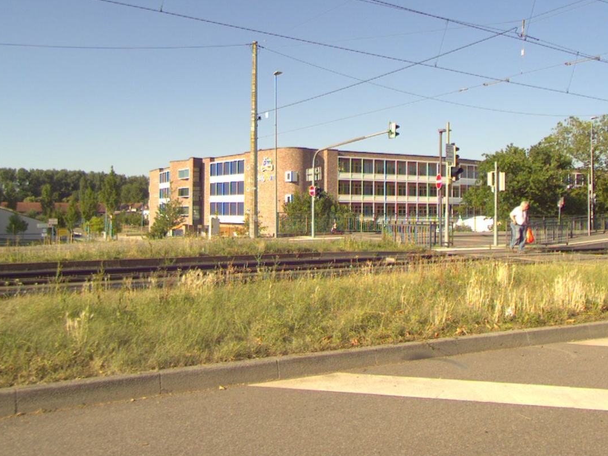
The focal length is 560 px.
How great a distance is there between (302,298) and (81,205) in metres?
46.0

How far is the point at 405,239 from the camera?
19.0m

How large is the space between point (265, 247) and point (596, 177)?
49.7m

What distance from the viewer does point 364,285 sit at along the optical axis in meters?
7.50

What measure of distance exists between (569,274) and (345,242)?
9360 millimetres

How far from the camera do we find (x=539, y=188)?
176ft

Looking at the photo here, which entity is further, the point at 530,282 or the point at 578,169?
the point at 578,169

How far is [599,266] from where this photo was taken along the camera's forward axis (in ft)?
33.8

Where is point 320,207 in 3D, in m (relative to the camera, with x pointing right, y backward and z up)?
(1.29, -44.40, 1.59)

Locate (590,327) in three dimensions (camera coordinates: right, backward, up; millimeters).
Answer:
(3268, -6694, -1081)

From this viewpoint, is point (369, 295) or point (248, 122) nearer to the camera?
point (369, 295)

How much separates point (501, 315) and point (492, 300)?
0.21 m

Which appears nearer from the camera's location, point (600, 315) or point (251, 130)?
point (600, 315)

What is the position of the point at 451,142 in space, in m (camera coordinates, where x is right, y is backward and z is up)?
(5.51, -21.25, 3.10)

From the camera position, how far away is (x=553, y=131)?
57084mm

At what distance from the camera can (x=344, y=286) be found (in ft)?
23.9

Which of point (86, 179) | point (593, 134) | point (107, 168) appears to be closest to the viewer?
point (107, 168)

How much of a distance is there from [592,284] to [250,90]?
96.1 ft

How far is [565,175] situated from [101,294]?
60.3 metres

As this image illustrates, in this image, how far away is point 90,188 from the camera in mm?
48029

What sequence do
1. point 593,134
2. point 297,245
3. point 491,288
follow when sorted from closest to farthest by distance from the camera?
point 491,288 → point 297,245 → point 593,134

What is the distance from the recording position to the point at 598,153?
59137 mm

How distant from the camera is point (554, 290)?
741 cm
